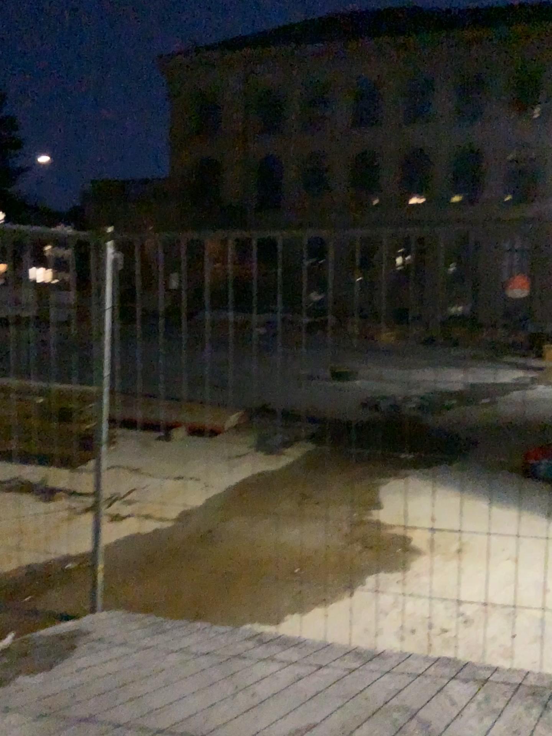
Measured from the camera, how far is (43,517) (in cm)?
440

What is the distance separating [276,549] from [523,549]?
165 centimetres

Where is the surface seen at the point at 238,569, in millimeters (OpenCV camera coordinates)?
(-224, 1293, 3781)

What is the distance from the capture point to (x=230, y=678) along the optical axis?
2.22 metres

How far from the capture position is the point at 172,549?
413cm

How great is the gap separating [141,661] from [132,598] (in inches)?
42.9

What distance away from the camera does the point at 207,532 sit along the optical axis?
440 cm

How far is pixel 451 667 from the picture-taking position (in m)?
2.31

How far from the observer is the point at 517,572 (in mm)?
3777

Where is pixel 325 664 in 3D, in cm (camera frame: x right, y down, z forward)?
(19, 116, 234)

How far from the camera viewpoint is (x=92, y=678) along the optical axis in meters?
2.27

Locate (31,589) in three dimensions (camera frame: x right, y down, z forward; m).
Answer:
(-1.32, 1.25, 3.33)

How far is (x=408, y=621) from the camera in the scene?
10.4 ft

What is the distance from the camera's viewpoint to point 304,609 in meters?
3.30
